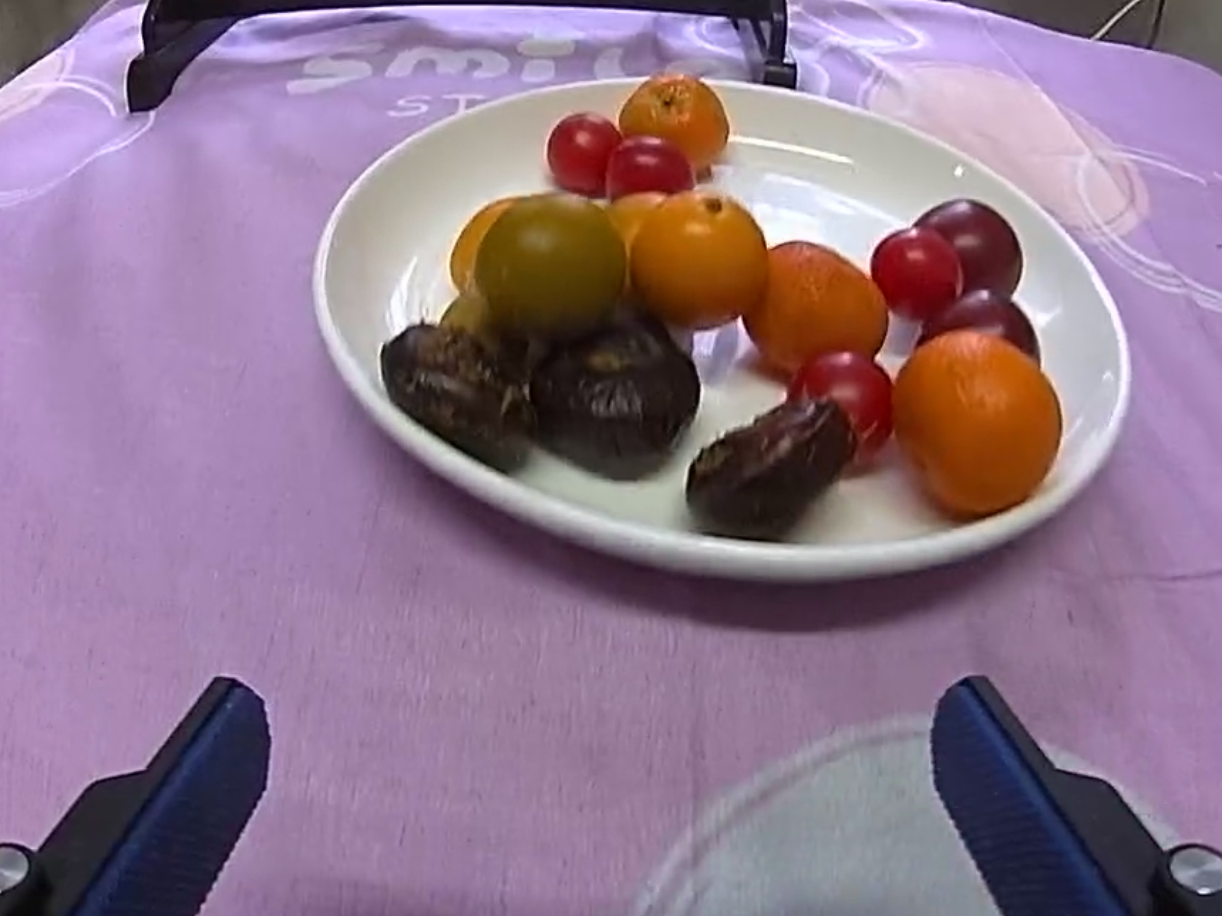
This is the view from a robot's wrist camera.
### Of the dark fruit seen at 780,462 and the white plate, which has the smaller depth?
the dark fruit

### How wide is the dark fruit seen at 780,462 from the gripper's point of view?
approx. 24 mm

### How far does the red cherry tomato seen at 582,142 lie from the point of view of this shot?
approx. 313 mm

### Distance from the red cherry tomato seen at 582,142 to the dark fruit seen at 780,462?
approx. 179 mm

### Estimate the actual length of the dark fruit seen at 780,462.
approx. 40 mm

